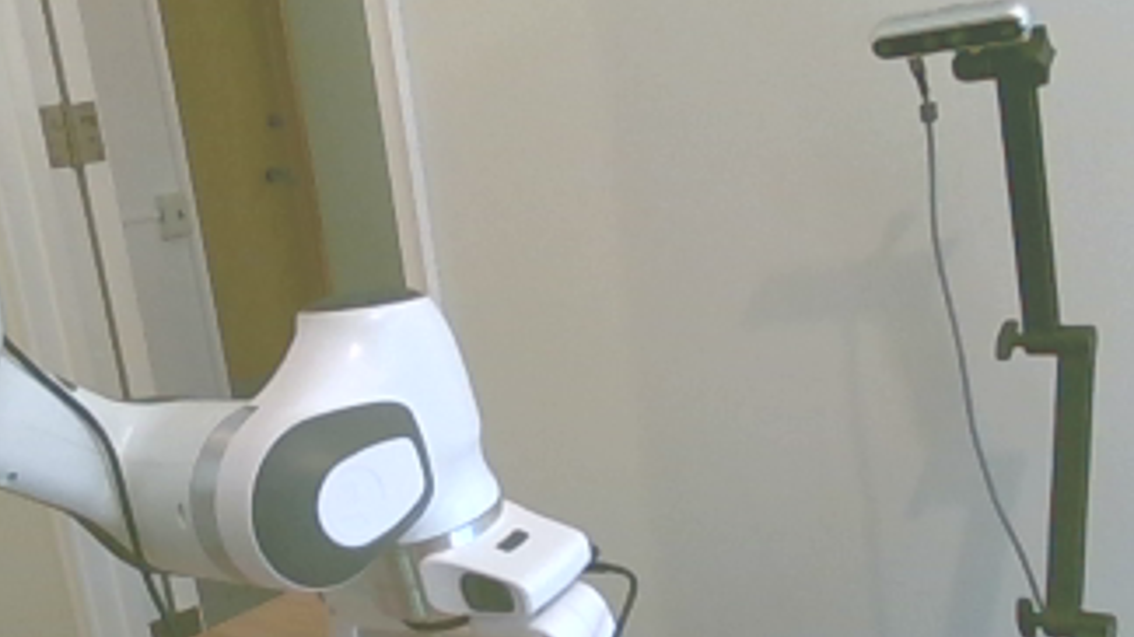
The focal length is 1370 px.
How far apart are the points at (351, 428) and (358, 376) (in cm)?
3.7
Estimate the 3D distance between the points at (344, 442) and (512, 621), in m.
0.146
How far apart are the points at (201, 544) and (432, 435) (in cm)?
13.0
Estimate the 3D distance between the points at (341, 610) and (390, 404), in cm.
18.7
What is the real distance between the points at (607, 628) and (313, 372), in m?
0.212
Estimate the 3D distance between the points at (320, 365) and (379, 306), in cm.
4.5
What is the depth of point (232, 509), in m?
0.654
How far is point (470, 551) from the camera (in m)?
0.740
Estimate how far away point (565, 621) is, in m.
0.728
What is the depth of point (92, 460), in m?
0.698
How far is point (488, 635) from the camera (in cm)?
76.6
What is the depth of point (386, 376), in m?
0.701
